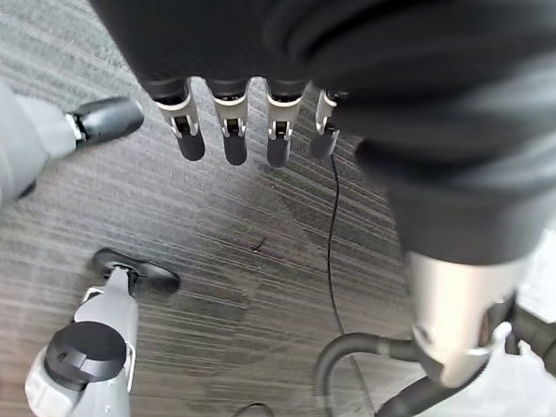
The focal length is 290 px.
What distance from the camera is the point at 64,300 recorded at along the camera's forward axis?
0.636 metres

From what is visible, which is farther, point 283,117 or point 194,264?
point 194,264

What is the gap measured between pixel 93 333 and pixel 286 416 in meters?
0.883

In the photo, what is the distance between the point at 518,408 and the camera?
1510 mm

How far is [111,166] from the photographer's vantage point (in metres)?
0.582

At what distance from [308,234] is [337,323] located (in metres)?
0.351

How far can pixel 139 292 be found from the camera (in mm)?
684

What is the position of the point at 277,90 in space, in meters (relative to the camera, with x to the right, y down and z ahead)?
(0.000, -0.049, 0.125)

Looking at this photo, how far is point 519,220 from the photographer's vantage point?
6.3cm

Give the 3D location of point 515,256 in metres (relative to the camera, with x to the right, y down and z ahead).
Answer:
(0.058, 0.012, 0.071)

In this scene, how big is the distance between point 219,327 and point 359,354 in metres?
0.528

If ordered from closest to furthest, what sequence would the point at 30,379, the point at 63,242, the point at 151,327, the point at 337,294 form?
1. the point at 30,379
2. the point at 63,242
3. the point at 151,327
4. the point at 337,294

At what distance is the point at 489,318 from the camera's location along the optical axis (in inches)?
3.46

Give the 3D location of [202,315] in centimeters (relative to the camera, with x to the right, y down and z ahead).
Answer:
(-20.0, 28.4, 75.7)

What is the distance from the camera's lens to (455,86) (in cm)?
5.1

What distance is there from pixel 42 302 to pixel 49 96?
0.429 m

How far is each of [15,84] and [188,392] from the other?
2.739ft

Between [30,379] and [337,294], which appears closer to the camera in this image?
[30,379]

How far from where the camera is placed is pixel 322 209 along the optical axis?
2.502ft

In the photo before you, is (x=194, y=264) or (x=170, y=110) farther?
(x=194, y=264)

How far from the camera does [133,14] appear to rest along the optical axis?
66 mm

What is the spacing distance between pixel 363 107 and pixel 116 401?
0.420 metres

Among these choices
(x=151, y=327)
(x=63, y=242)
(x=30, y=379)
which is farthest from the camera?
(x=151, y=327)
